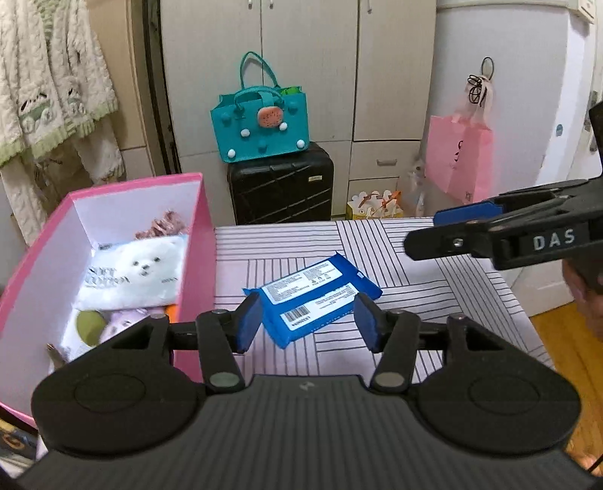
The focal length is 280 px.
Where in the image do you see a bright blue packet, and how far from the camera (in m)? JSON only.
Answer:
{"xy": [312, 298], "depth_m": 0.299}

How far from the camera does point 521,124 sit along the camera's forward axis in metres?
0.594

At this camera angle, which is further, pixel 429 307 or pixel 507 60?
pixel 507 60

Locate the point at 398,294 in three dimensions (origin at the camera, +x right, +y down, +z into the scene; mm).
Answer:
(114, 76, 323)

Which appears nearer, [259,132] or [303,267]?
[303,267]

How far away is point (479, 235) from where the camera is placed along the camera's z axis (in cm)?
12.3

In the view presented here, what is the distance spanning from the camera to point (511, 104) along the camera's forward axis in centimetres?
61.4

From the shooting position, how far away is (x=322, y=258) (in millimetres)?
373

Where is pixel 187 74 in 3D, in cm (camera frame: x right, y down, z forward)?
(-41.8, -56.1, 82.8)

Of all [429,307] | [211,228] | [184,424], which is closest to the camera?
[184,424]

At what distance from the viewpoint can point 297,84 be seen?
94.1 cm

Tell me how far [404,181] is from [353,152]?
0.961 ft

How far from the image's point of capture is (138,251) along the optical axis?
0.930ft

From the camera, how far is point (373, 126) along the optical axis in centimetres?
110.6

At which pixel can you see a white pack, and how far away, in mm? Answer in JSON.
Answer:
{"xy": [132, 275], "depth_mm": 258}

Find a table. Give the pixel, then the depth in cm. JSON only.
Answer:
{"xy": [433, 286], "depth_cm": 33.2}

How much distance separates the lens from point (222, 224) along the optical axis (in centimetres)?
125.1

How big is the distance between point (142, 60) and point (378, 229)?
3.801ft

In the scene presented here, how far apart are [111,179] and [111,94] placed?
0.380m

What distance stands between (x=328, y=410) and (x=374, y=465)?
0.055 ft
